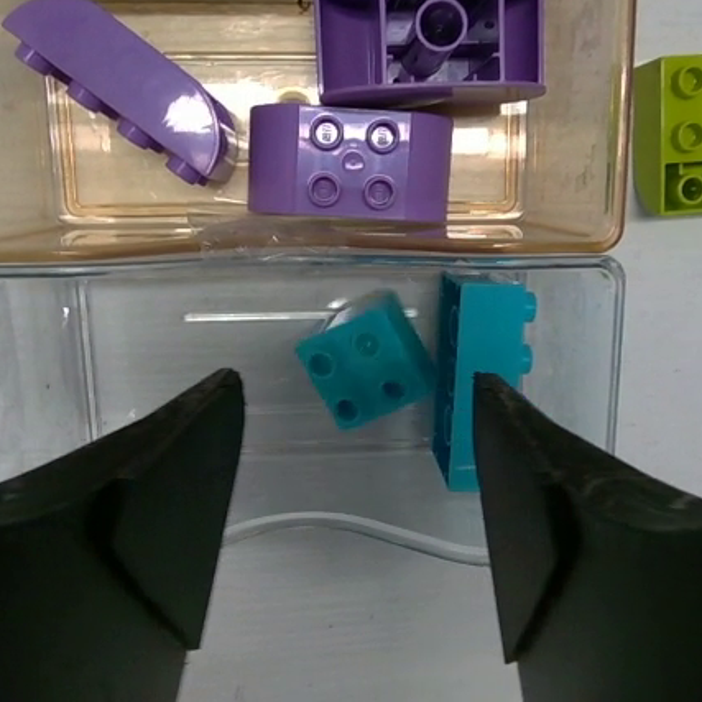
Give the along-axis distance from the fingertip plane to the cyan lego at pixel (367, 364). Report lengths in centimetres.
about 2.9 cm
